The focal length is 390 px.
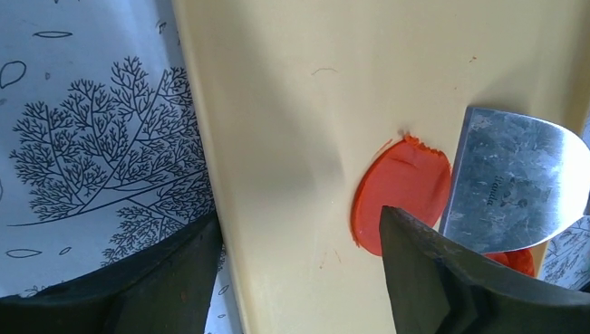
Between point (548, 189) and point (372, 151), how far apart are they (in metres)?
0.10

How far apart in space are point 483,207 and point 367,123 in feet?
0.31

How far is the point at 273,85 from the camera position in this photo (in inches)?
5.49

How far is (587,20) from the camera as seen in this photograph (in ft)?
0.70

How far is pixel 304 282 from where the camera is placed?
0.18 meters

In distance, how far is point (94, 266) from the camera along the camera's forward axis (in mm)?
138

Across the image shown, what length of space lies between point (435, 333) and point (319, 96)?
0.307 feet

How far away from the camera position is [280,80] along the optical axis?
140 mm

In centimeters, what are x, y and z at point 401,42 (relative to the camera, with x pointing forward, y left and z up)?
(15.8, -4.3, 5.1)

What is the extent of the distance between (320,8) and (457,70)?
3.14 inches

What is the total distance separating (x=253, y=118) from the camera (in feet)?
0.46

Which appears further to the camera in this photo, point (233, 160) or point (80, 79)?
point (233, 160)

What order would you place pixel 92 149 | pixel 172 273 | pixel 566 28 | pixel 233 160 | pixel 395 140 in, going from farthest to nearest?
1. pixel 566 28
2. pixel 395 140
3. pixel 233 160
4. pixel 92 149
5. pixel 172 273

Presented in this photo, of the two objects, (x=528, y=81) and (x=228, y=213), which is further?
(x=528, y=81)

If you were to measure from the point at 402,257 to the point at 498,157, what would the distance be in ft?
0.38

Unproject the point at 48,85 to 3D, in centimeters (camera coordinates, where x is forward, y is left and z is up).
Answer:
(11.0, 6.9, 2.3)

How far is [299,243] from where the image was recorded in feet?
0.57

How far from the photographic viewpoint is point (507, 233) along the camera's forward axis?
0.21m

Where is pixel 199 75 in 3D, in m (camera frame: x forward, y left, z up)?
(0.127, 0.031, 0.030)

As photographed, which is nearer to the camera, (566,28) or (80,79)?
(80,79)

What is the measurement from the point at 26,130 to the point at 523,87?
0.23m

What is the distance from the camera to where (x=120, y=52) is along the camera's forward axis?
114 millimetres

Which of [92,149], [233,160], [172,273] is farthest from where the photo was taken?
[233,160]
